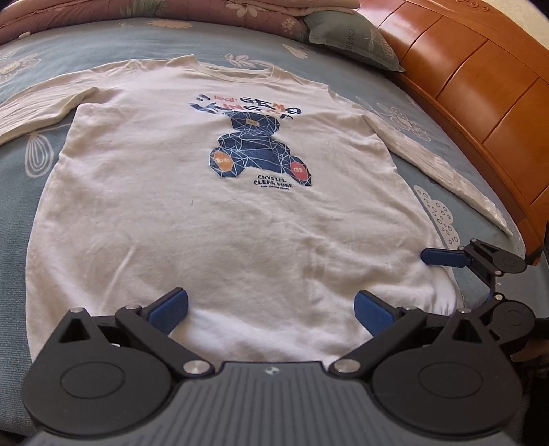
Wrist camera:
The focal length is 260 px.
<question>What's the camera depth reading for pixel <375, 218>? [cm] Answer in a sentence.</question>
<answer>The image puts pixel <375, 218> at a depth of 25.3 centimetres.</answer>
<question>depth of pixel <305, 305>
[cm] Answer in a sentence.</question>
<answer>The camera is separated from pixel <305, 305> by 16.8 centimetres.</answer>
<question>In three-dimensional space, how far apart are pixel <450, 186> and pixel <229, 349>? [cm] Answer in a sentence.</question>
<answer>distance from pixel <450, 186> to pixel <229, 349> is roughly 45.4 centimetres</answer>
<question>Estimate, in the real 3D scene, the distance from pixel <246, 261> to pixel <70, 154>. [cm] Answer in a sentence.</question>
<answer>Pixel <246, 261> and pixel <70, 154> sit about 18.4 centimetres from each other.</answer>
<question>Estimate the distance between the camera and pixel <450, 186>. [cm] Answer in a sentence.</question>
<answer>Pixel <450, 186> lies at roughly 37.9 centimetres from the camera.</answer>
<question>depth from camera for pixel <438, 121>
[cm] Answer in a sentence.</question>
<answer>The distance between the lens and pixel <438, 121> is 72.5 centimetres.</answer>
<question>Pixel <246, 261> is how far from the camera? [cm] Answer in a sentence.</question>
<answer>Seen from the camera, pixel <246, 261> lies at a depth of 17.4 centimetres.</answer>
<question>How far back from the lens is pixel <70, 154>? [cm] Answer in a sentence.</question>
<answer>Pixel <70, 154> has a depth from the camera of 16.6 centimetres.</answer>
